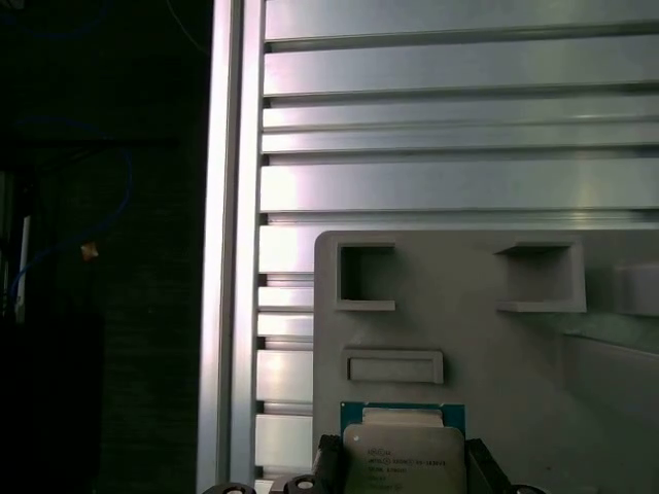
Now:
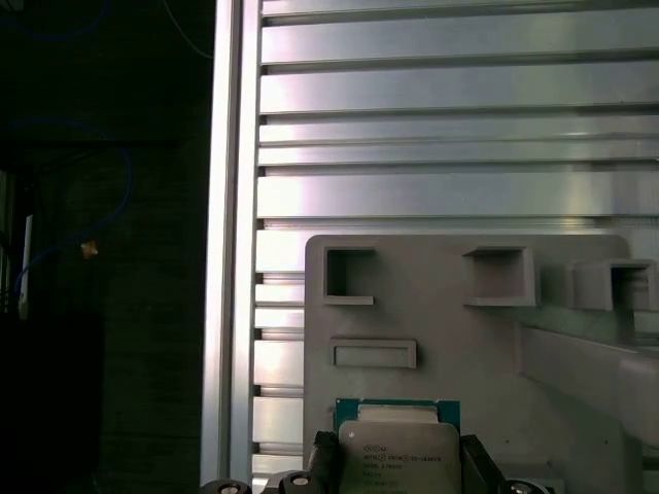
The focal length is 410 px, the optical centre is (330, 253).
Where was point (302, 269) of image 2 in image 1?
[310, 269]
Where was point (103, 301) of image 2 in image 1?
[103, 304]
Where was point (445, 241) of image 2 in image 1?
[474, 237]
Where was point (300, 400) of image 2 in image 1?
[308, 419]
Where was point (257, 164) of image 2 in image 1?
[261, 152]
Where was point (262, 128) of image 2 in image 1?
[265, 111]
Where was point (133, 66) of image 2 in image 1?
[134, 64]
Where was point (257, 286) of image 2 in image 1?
[261, 289]
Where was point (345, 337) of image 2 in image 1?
[360, 347]
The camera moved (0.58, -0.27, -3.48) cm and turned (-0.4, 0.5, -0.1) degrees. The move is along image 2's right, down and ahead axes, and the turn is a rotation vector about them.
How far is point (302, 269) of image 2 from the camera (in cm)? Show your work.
Same point in image 1: (310, 269)
Lens distortion: small
Without the rotation = (310, 269) rotated by (0.4, -0.5, 0.1) degrees = (306, 266)
Disparity in x = 306 - 302 = 4 px, too small to triangulate
Depth ≈ 29.7 cm
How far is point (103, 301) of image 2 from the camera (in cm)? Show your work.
Same point in image 1: (103, 304)
Lens distortion: small
Without the rotation = (103, 304) rotated by (0.4, -0.5, 0.1) degrees = (98, 301)
Disparity in x = 98 - 103 = -5 px, too small to triangulate
Depth ≈ 128.5 cm
